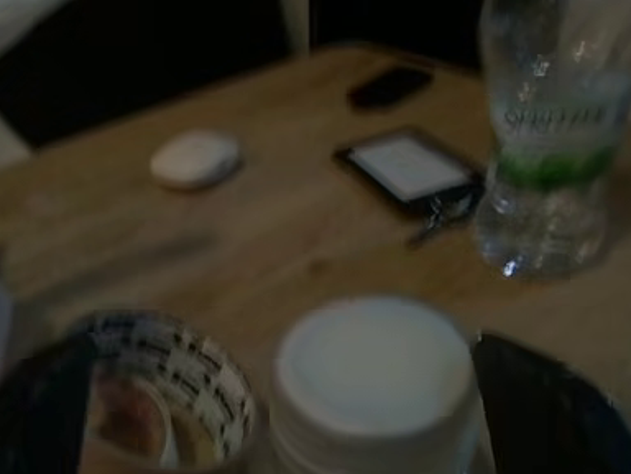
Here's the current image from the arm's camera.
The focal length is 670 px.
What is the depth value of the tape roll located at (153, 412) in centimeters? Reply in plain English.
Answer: The camera is 26.0 cm from the tape roll located at (153, 412).
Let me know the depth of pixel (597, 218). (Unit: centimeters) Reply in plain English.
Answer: Around 34.4 cm.
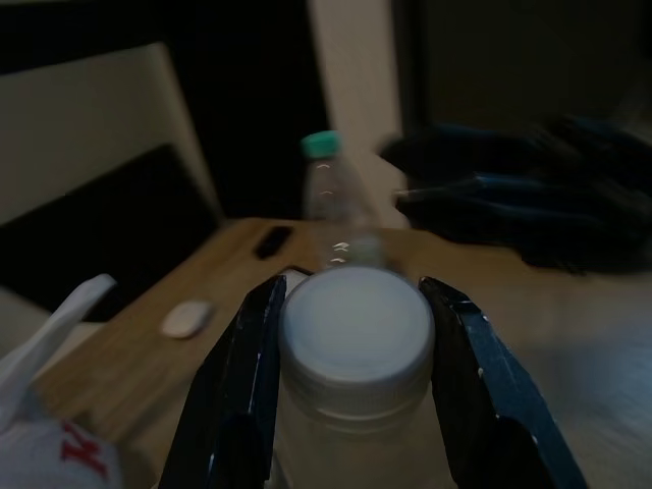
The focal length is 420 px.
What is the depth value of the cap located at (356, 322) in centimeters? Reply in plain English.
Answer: The camera is 9.1 cm from the cap located at (356, 322).
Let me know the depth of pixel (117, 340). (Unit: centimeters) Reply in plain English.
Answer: Around 52.6 cm.
